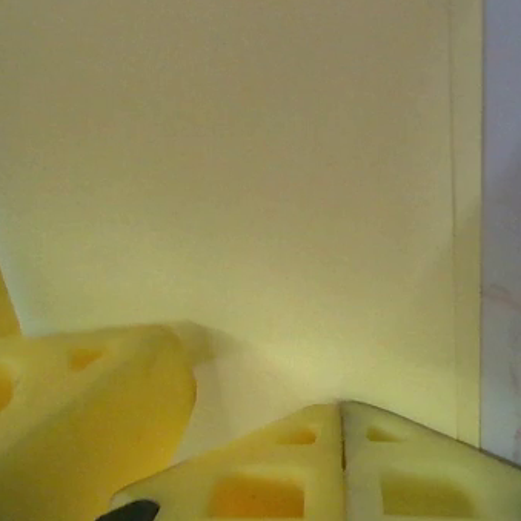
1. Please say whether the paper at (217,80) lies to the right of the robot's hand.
No.
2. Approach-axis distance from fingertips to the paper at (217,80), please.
Approximately 7 mm.
